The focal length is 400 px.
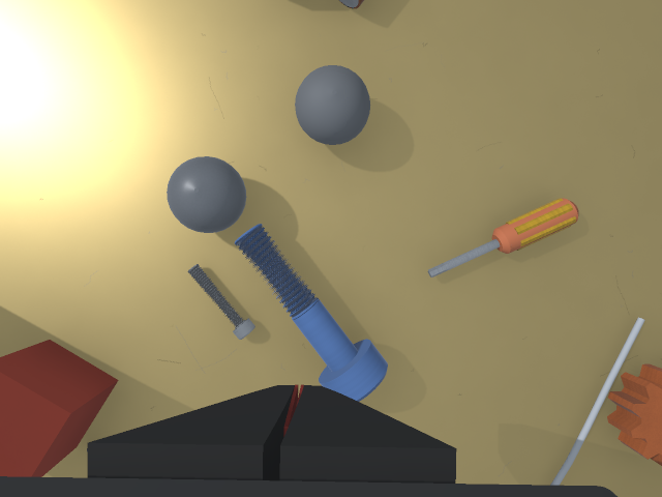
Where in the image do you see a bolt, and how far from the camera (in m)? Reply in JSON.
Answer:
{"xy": [317, 323], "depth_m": 0.225}

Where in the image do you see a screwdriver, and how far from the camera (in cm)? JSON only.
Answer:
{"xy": [520, 232], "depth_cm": 23.9}

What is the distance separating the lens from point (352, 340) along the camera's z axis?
25.4 centimetres

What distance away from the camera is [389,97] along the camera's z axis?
0.253 metres

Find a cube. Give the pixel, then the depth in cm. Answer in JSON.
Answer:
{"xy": [46, 406], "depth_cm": 20.0}

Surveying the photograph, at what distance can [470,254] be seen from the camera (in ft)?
0.802

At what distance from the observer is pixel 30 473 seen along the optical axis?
200 mm

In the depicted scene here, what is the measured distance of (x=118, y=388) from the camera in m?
0.249

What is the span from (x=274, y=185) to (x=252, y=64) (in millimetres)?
76

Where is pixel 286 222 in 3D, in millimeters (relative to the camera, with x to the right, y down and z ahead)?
(-28, -16, 252)

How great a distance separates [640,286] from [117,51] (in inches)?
14.19

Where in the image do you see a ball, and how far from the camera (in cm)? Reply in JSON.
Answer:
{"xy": [206, 195], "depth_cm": 20.8}

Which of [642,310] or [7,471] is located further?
[642,310]

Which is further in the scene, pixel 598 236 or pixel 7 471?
pixel 598 236

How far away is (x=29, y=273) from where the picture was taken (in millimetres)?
246

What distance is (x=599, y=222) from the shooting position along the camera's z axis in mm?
259

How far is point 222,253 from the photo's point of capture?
0.822 ft

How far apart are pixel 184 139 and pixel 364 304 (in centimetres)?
15.1

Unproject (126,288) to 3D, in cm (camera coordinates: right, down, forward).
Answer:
(-12.6, 2.5, 24.9)

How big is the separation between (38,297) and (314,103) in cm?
20.4
